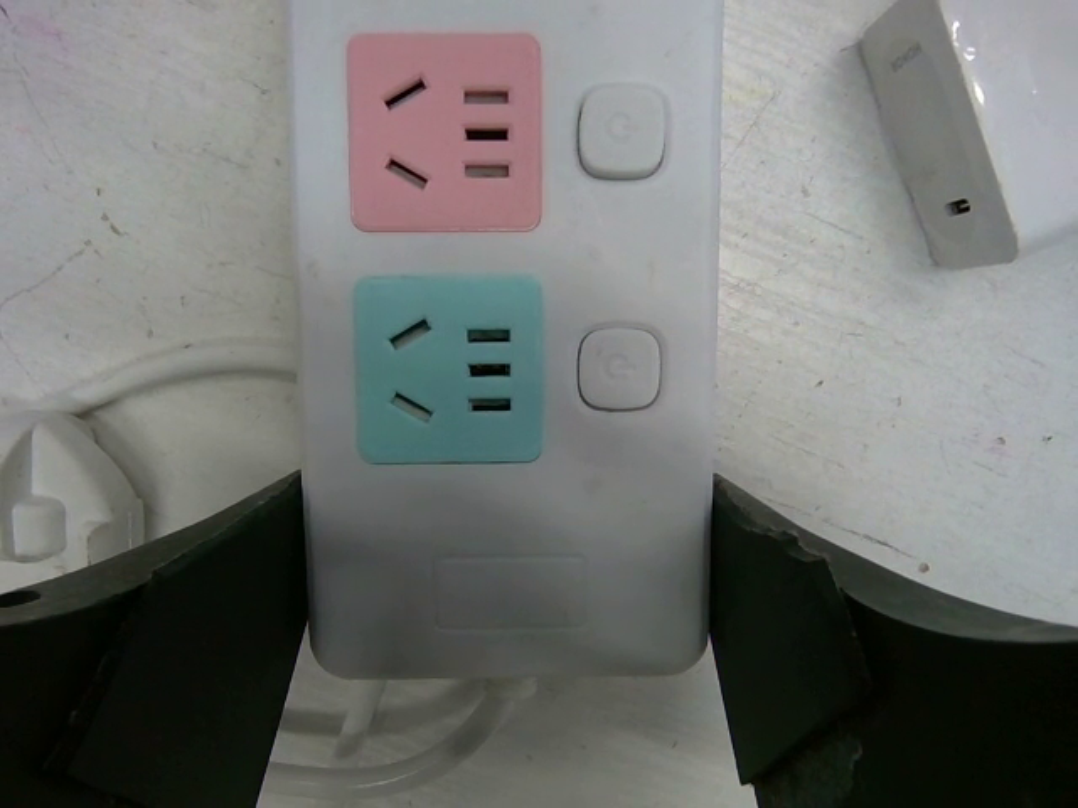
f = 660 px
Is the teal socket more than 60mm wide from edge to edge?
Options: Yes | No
No

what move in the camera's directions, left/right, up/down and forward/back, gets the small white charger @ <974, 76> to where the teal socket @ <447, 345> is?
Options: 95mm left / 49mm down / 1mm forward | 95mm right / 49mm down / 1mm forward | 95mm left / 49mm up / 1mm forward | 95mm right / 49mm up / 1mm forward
95mm left / 49mm down / 1mm forward

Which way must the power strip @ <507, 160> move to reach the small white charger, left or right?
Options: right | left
right

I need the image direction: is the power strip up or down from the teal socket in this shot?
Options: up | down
up

